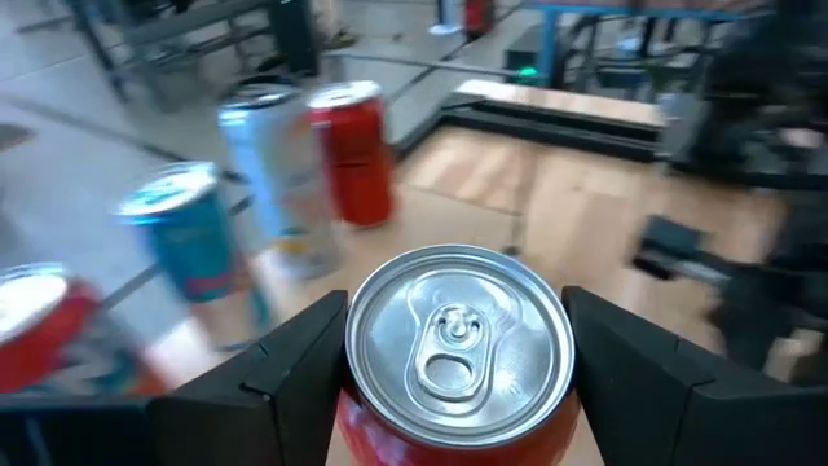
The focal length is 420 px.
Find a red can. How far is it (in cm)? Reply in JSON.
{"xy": [346, 104], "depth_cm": 33.0}
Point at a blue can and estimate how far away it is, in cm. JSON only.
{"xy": [174, 207], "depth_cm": 21.7}
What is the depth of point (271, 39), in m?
3.77
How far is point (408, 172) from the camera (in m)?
0.56
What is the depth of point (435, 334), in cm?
10.1
